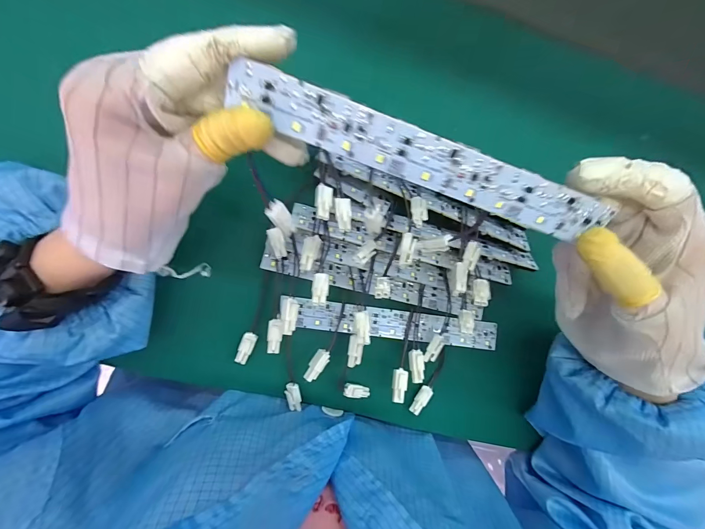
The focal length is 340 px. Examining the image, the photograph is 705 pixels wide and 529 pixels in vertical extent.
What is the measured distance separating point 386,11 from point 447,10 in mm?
59

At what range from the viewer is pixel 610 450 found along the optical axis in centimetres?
24.2

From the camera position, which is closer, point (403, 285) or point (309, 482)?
point (309, 482)

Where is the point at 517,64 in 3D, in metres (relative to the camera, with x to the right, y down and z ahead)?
(0.159, -0.193, 0.330)

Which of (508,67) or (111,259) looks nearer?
(111,259)

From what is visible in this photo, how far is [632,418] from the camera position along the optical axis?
212mm

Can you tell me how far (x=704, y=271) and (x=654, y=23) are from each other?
0.348 metres

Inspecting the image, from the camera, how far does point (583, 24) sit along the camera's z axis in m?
0.412

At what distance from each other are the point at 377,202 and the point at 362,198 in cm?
1.3

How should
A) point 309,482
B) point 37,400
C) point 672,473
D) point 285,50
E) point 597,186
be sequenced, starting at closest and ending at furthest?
point 285,50 < point 597,186 < point 309,482 < point 37,400 < point 672,473

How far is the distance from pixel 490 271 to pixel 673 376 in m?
0.134

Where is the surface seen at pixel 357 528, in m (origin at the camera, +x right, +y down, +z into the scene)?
(0.003, 0.156, 0.203)

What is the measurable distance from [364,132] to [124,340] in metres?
0.197

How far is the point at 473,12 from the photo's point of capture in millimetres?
333

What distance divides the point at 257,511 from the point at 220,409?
4.19 inches

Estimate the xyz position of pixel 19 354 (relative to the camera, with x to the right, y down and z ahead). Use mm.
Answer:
(-194, 53, 200)

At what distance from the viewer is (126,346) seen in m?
0.224

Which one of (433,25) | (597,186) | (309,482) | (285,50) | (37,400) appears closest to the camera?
(285,50)

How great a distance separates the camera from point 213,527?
17.4 cm

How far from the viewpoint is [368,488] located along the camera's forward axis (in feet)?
0.733

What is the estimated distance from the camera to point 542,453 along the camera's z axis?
330mm

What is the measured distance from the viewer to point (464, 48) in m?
0.341

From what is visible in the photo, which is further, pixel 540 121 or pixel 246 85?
pixel 540 121
